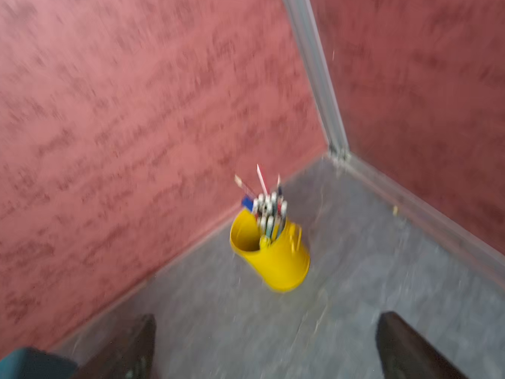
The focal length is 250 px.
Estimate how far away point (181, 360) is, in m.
0.423
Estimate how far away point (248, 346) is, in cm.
39.1
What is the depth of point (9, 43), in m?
0.345
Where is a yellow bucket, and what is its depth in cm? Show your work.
Pixel: (279, 262)
Edge pixels: (241, 211), (305, 277)
Apparent span = sqrt((305 - 241)^2 + (277 - 211)^2) = 92 px
Actual span ≈ 14.7 cm
Distance = focal length * actual span / apparent span = 250 * 14.7 / 92 = 39.9 cm
